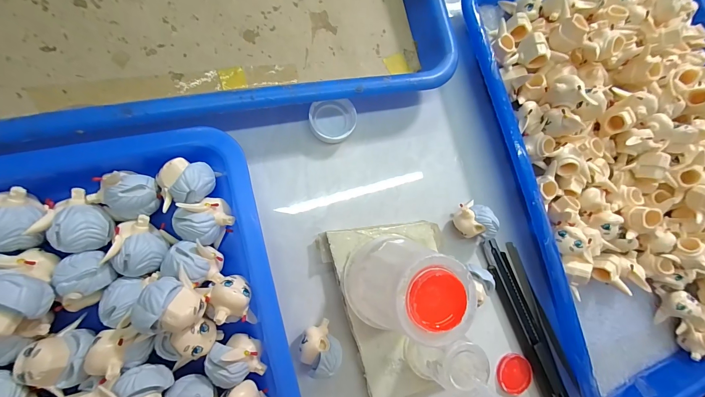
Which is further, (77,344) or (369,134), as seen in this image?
(369,134)

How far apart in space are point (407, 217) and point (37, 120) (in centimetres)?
20.3

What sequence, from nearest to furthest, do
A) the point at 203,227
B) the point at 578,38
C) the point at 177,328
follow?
the point at 177,328
the point at 203,227
the point at 578,38

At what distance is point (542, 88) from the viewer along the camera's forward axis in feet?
0.683

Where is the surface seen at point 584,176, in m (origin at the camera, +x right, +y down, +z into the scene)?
(0.163, -0.016, 0.208)

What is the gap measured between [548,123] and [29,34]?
0.319m

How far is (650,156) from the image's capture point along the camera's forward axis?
0.210 meters

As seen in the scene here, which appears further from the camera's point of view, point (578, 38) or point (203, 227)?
point (578, 38)

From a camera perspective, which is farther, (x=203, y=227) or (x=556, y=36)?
(x=556, y=36)

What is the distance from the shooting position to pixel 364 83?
177mm

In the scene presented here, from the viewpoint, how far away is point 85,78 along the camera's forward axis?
0.166m

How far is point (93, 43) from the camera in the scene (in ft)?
0.558

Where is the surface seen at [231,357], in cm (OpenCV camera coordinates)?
(-5.9, 7.7, 14.4)

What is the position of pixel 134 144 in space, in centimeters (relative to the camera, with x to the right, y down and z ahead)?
(-10.9, -2.7, 14.8)

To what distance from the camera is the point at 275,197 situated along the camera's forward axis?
0.185 metres

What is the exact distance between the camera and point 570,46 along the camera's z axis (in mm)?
203

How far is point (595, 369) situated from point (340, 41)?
30.2cm

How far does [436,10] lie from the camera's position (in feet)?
0.663

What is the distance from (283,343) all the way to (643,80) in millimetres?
296

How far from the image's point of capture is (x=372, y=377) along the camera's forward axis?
0.178m

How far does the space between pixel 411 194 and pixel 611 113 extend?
152mm

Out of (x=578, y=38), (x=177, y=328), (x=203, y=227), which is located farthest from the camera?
(x=578, y=38)

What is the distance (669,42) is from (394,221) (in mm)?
238
